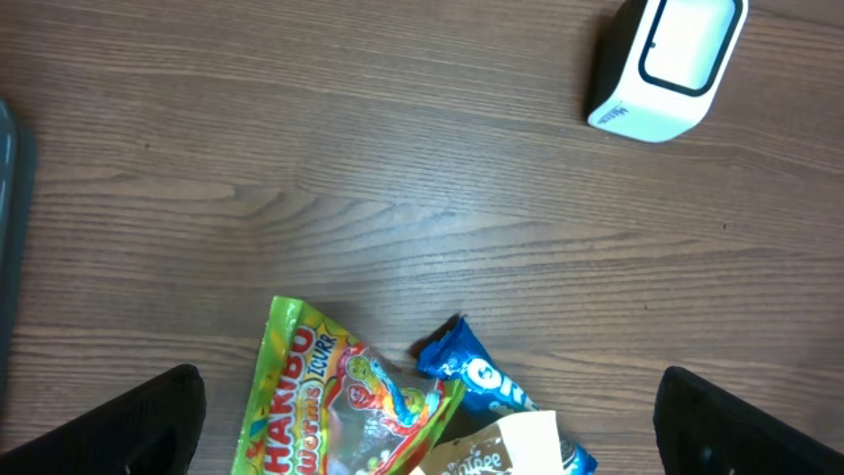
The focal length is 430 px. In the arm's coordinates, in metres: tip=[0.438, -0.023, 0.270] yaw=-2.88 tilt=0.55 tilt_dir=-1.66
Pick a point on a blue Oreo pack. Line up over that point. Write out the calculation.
Blue Oreo pack: pixel (455, 358)
Spot straight below the gripper: (355, 297)
Error right in the picture ≈ 0.080 m
Error up in the picture ≈ -0.047 m
Picture right, in the arm's axes = (cos(yaw), sin(yaw)) = (cos(-2.88), sin(-2.88)) = (-0.966, -0.259)
Picture up, in the arm's axes = (-sin(yaw), cos(yaw)) = (0.259, -0.966)
Move = error right × picture right + error up × picture up = 0.080 × (-0.966, -0.259) + (-0.047) × (0.259, -0.966) = (-0.089, 0.025) m
New position = tip + move = (0.438, -0.023) + (-0.089, 0.025) = (0.349, 0.002) m
Length of the move = √((-0.089)² + 0.025²) = 0.092 m
Lined up to begin with (within 0.02 m)? 0.092 ≥ 0.02, so no
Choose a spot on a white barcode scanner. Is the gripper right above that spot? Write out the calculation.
White barcode scanner: pixel (673, 37)
Spot straight below the gripper: (355, 297)
Error right in the picture ≈ 0.249 m
Error up in the picture ≈ 0.216 m
Picture right, in the arm's axes = (cos(yaw), sin(yaw)) = (cos(-2.88), sin(-2.88)) = (-0.966, -0.259)
Picture up, in the arm's axes = (-sin(yaw), cos(yaw)) = (0.259, -0.966)
Move = error right × picture right + error up × picture up = 0.249 × (-0.966, -0.259) + 0.216 × (0.259, -0.966) = (-0.185, -0.273) m
New position = tip + move = (0.438, -0.023) + (-0.185, -0.273) = (0.253, -0.296) m
Length of the move = √((-0.185)² + (-0.273)²) = 0.330 m
Lined up (within 0.02 m)? 0.330 ≥ 0.02, so no
